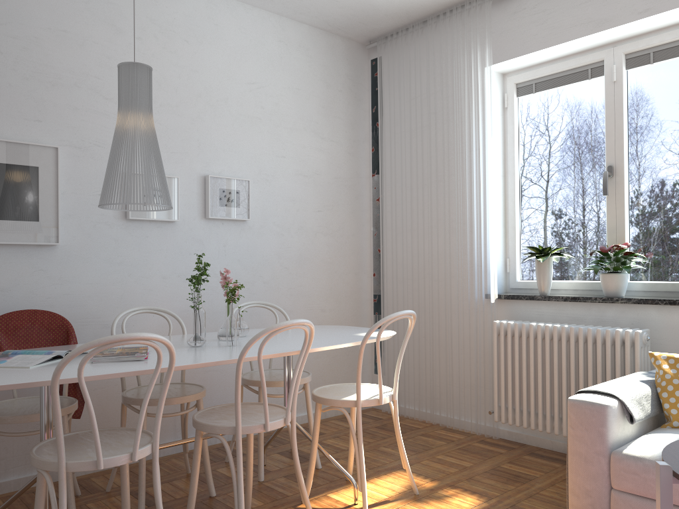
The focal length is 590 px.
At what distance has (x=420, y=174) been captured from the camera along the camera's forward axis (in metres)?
4.25

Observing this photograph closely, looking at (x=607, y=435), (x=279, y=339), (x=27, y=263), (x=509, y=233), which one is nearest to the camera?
(x=607, y=435)

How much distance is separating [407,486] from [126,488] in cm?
141

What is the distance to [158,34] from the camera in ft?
11.6

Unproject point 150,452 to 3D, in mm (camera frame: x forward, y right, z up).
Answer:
(2014, -646, -643)

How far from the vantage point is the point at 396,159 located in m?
4.40

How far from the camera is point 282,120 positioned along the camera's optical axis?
4159 mm

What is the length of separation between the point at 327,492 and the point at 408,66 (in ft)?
9.90

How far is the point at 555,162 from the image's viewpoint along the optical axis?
12.5 ft

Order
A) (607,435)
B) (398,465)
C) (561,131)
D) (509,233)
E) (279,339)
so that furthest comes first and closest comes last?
(509,233) > (561,131) > (398,465) > (279,339) > (607,435)

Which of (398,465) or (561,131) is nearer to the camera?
(398,465)

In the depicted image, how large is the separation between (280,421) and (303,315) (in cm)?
196

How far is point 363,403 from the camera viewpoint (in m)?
2.66

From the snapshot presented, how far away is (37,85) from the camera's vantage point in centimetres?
309

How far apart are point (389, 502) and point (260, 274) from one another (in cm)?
180

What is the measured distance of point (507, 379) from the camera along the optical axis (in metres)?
3.60

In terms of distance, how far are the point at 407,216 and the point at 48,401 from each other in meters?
2.78

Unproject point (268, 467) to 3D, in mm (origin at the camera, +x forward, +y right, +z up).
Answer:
(3300, -400, -1139)

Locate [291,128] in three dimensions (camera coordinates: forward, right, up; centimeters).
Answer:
(421, -34, 97)

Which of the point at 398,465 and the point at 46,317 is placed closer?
the point at 46,317

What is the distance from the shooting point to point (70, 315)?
3.19m

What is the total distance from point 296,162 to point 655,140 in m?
2.29

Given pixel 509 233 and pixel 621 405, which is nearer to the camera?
pixel 621 405
